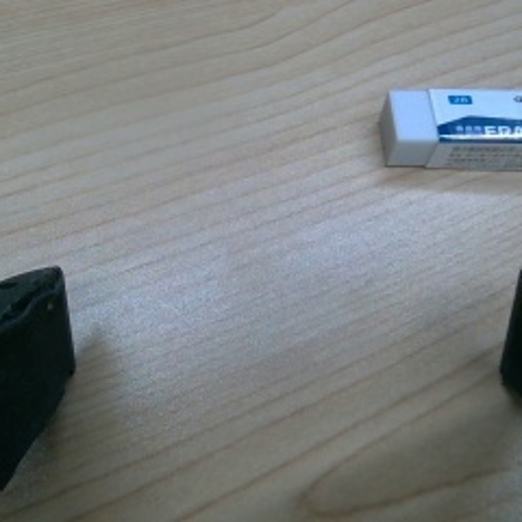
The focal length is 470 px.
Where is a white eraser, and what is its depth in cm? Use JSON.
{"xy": [475, 129], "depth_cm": 11.4}
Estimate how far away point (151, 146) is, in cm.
12.6
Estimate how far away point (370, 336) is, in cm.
10.3
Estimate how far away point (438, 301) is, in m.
0.106
